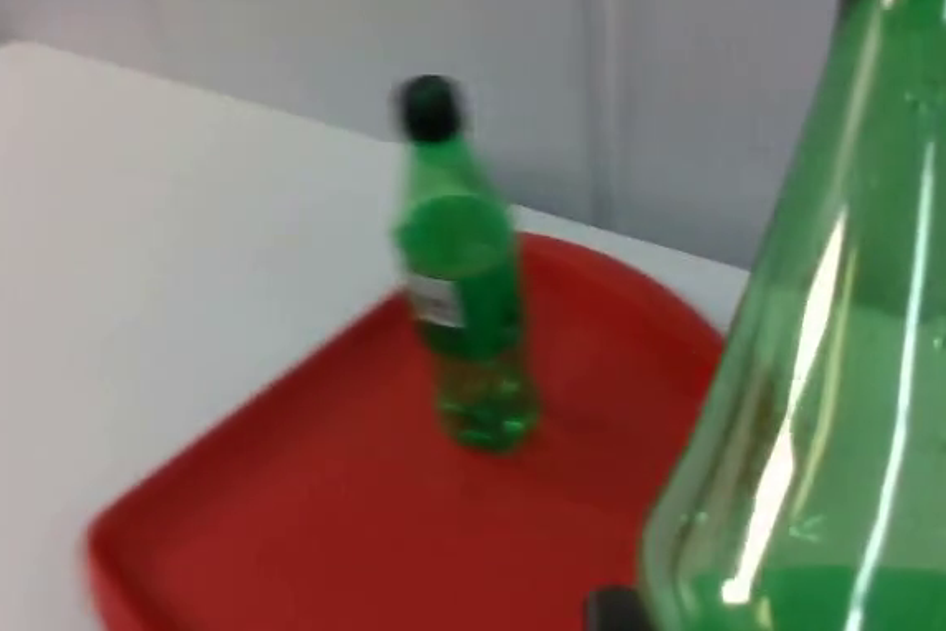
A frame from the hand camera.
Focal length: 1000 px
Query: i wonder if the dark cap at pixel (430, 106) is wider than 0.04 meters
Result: No
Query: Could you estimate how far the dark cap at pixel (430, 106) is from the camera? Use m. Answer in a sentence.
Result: The distance between the lens and the dark cap at pixel (430, 106) is 0.435 meters.
